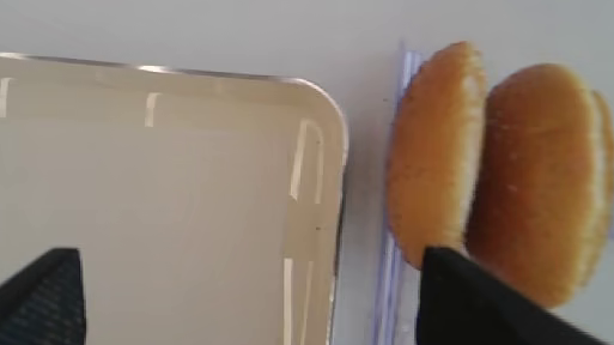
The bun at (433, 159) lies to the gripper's right.
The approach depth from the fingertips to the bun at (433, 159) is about 79 mm.
